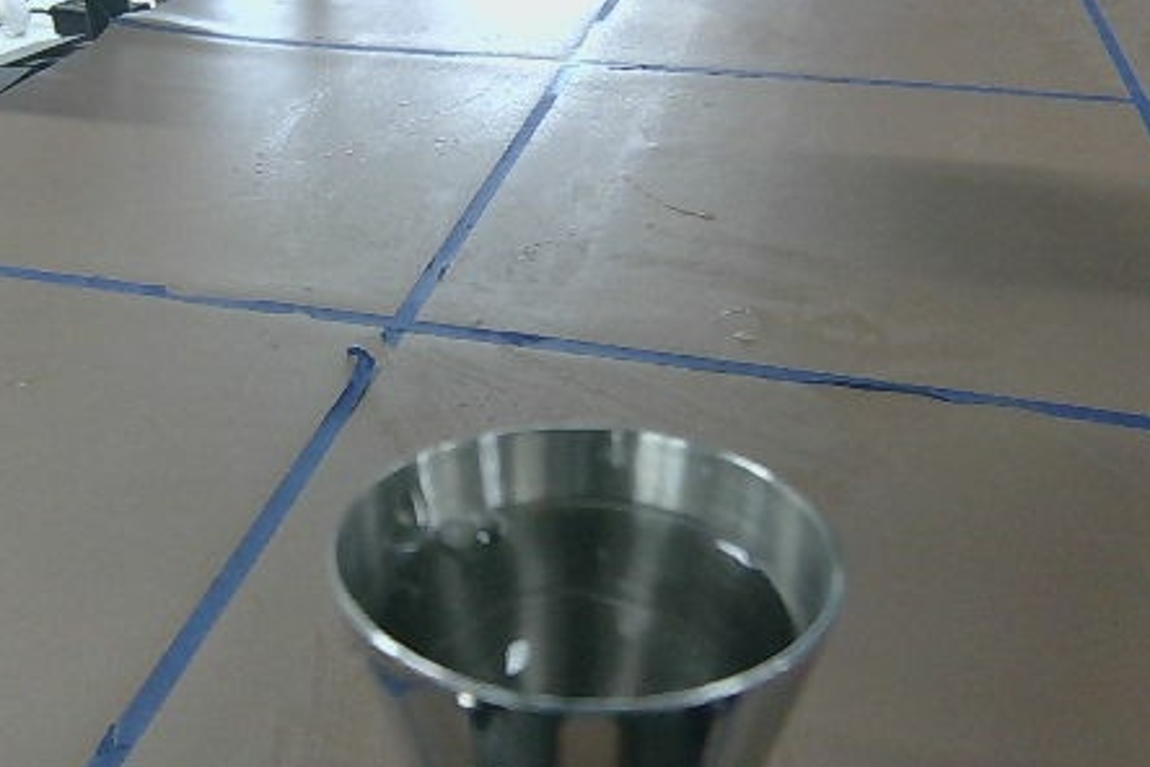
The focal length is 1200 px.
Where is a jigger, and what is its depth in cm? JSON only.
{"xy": [594, 612], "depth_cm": 20.5}
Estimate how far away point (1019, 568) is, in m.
0.43
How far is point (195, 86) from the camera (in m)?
0.90
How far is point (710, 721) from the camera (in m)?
0.16
